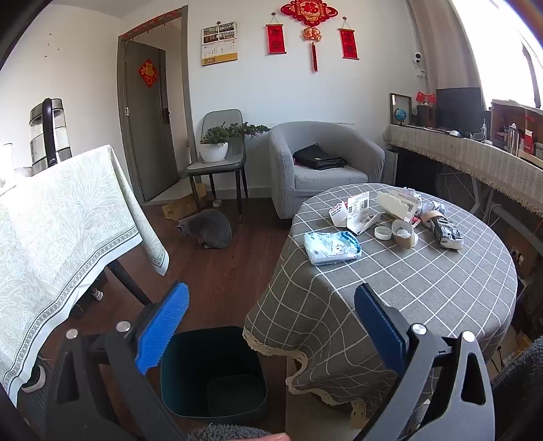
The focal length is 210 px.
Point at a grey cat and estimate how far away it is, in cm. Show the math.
Pixel: (208, 228)
Edge pixels: (190, 215), (231, 240)
Apparent size = sqrt((231 - 190)^2 + (240 - 215)^2) = 48 px
Physical size: about 29.1 cm
Depth = focal length * physical size / apparent size = 210 * 29.1 / 48 = 127.3 cm
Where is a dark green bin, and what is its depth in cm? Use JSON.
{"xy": [213, 373], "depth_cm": 52.3}
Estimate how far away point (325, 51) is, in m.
1.24
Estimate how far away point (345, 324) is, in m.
0.20
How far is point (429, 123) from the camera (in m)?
1.26
